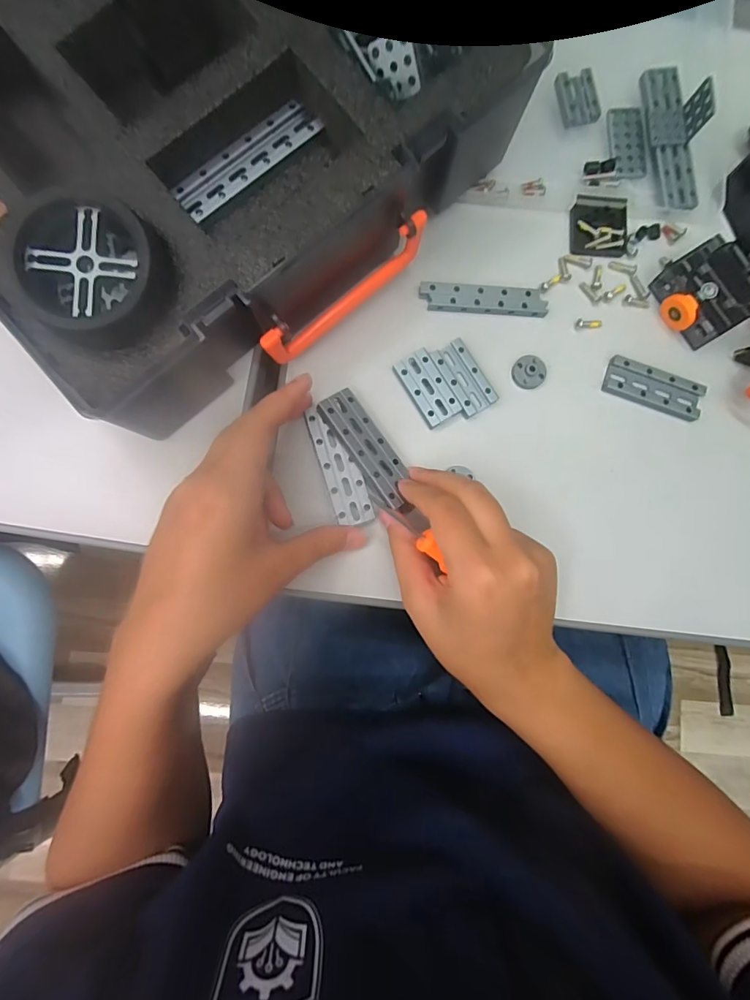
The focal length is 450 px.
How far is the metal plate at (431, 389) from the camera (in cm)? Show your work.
Edge pixels: (408, 356), (449, 421)
Real span: about 5.0 cm
Apparent span = sqrt((449 - 408)^2 + (421 - 356)^2) = 77 px
Depth = focal length * real span / apparent span = 450 * 5.0 / 77 = 29.2 cm
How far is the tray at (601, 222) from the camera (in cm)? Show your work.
Edge pixels: (598, 196), (598, 257)
Real span: about 4.2 cm
Apparent span = 257 - 196 = 61 px
Depth = focal length * real span / apparent span = 450 * 4.2 / 61 = 31.0 cm
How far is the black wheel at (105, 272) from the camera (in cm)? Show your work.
Edge pixels: (14, 272), (176, 272)
Real span: about 7.6 cm
Apparent span = 176 - 14 = 162 px
Depth = focal length * real span / apparent span = 450 * 7.6 / 162 = 21.1 cm
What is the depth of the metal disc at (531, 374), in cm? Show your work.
Edge pixels: (510, 372), (547, 372)
Real span: about 2.4 cm
Apparent span = 547 - 510 = 37 px
Depth = focal length * real span / apparent span = 450 * 2.4 / 37 = 29.2 cm
